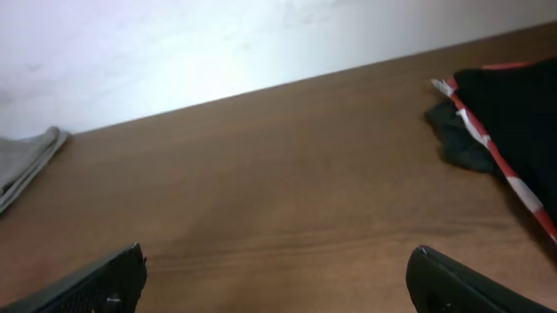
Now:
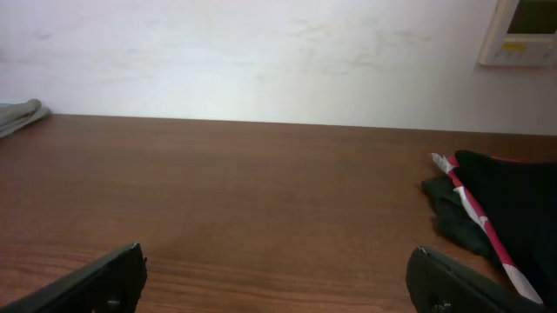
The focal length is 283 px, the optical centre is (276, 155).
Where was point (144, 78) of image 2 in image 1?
[139, 79]
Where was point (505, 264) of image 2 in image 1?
[508, 177]
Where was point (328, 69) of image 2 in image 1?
[310, 18]
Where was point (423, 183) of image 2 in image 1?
[425, 114]
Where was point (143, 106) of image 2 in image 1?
[147, 105]
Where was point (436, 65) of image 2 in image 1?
out of view
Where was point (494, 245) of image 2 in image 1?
[497, 161]
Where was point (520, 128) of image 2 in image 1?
[527, 20]
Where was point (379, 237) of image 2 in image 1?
[389, 178]
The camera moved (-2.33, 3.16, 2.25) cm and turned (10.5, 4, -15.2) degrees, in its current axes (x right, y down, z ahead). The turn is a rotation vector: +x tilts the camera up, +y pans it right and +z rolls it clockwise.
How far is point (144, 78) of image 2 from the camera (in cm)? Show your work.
Match in image 1: (139, 79)
Lens distortion: small
With the camera's turn undone = (139, 79) rotated by (-10.5, -4, 15.2) degrees = (139, 95)
Disparity in y = 95 - 78 = 17 px
Pixels from centre = 95 - 155 = -60 px
Depth = (focal length * move down - pixels from centre * move ahead) / disparity = (283 * 3.16 - (-60) * 2.25) / 17 = (894.28 - (-135)) / 17 = 1029.28 / 17 = 60.5 cm
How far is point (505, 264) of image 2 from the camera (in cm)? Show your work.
Match in image 1: (508, 177)
Lens distortion: small
With the camera's turn undone = (508, 177) rotated by (-10.5, -4, 15.2) degrees = (467, 286)
Disparity in x = 467 - 505 = -38 px
Pixels from centre = 467 - 276 = 191 px
Depth = (focal length * move right - pixels from centre * move ahead) / disparity = (283 * (-2.33) - 191 * 2.25) / (-38) = (-659.39 - 429.75) / (-38) = -1089.14 / (-38) = 28.7 cm
